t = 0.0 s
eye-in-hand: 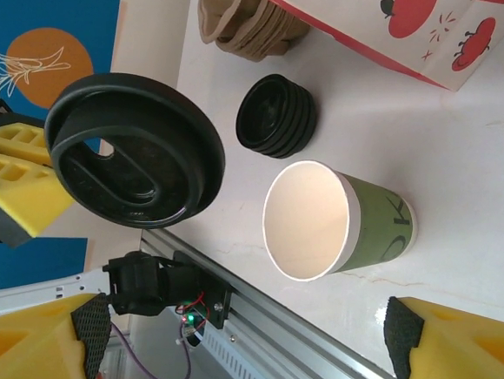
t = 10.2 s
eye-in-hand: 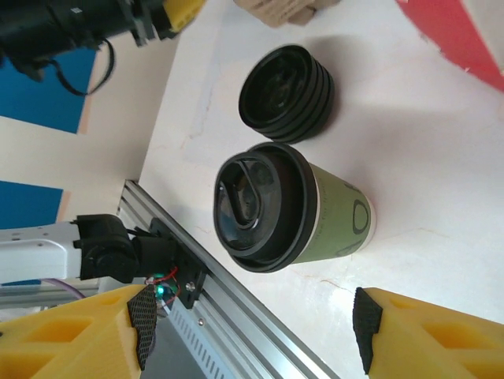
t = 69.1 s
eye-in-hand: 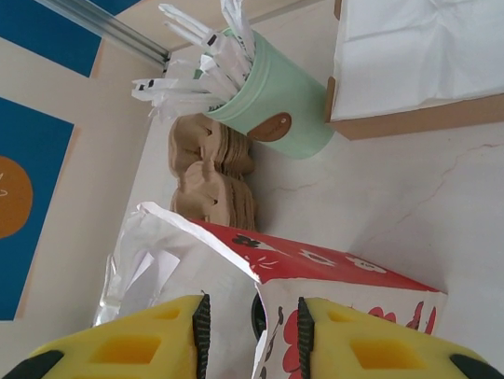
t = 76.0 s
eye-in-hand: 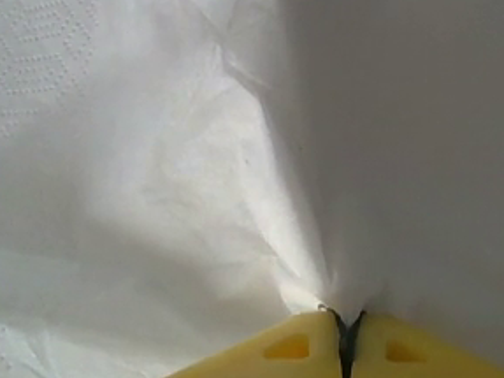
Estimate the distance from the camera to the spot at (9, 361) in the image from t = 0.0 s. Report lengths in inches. 2.3
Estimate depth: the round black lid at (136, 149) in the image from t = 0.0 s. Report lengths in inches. 5.8
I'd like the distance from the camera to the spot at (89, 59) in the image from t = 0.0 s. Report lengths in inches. 28.2
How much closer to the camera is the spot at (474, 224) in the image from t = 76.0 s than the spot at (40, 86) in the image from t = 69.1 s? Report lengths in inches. 24.2
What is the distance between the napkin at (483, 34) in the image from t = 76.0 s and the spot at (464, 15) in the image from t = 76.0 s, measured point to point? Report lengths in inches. 0.2
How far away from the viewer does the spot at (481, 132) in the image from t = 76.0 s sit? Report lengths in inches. 4.5
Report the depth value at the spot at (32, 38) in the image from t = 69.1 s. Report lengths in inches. 27.8
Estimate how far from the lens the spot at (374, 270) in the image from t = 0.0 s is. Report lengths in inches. 12.6
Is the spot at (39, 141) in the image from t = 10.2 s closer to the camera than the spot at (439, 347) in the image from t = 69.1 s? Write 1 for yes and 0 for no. 0
